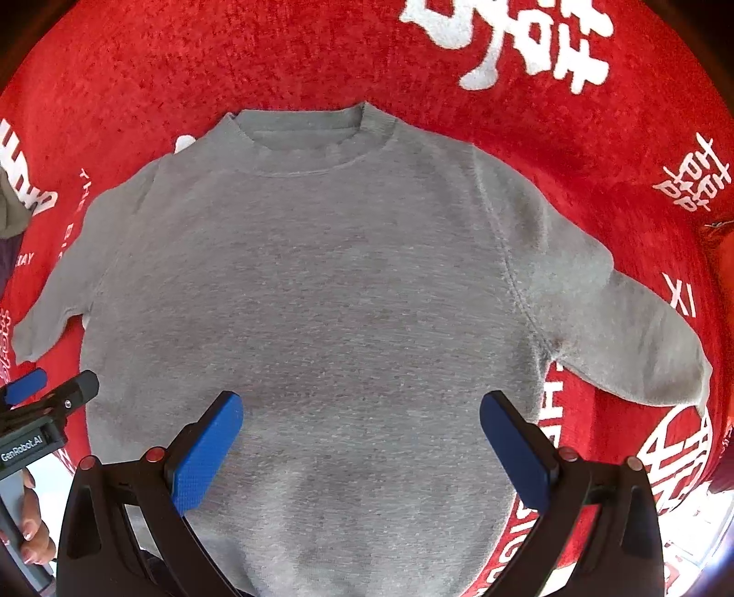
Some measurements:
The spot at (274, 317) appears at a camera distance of 19 centimeters.
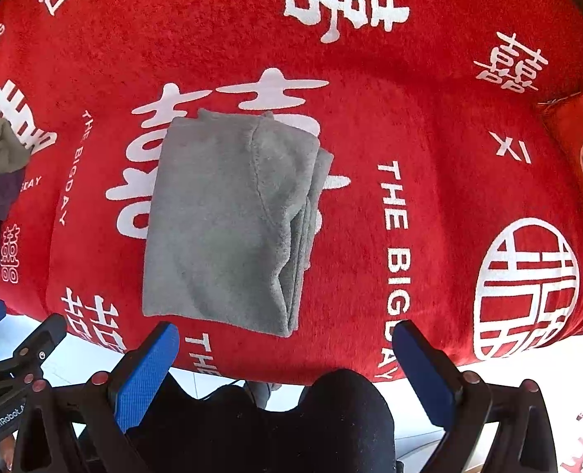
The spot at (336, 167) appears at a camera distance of 33 centimeters.
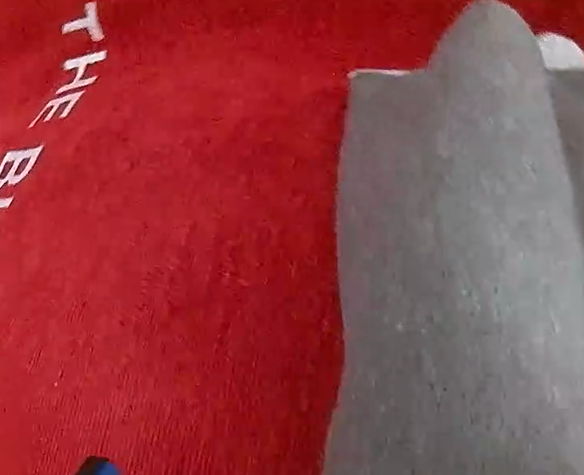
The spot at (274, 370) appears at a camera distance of 14 centimeters.
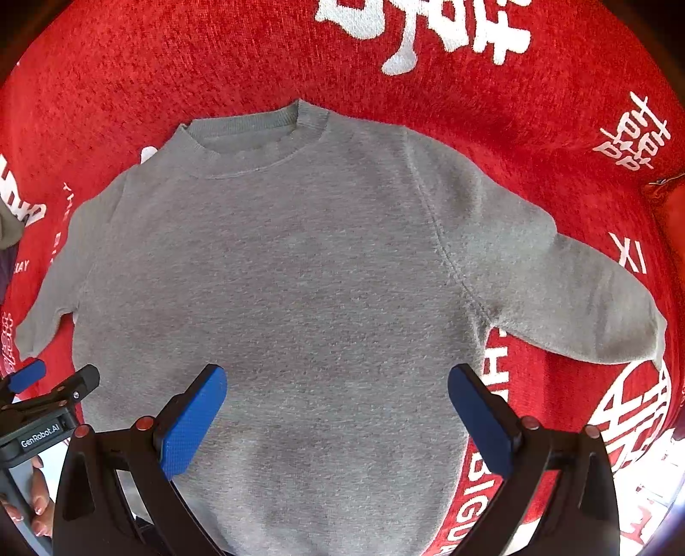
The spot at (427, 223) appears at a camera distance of 21 centimeters.
